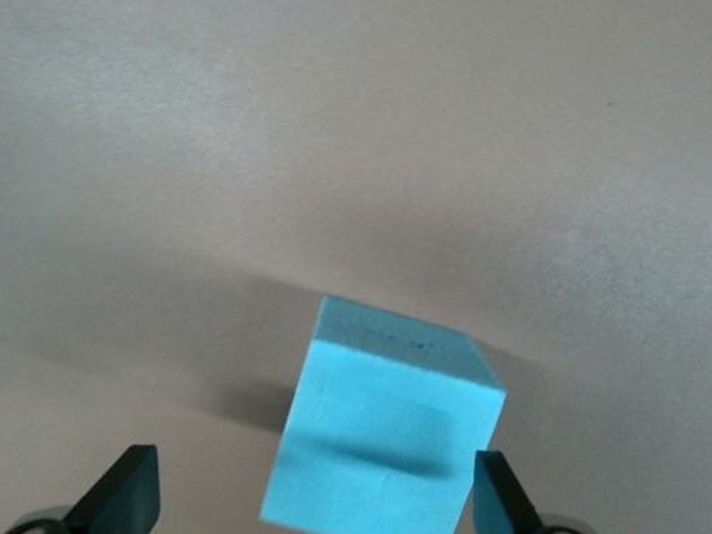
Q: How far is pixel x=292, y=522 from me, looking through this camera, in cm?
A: 16.4
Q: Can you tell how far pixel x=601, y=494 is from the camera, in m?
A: 0.227
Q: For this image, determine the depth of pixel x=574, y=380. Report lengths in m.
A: 0.218
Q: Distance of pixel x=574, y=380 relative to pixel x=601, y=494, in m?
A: 0.054
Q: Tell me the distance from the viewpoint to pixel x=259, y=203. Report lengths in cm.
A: 20.6
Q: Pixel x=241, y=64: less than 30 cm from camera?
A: Yes.
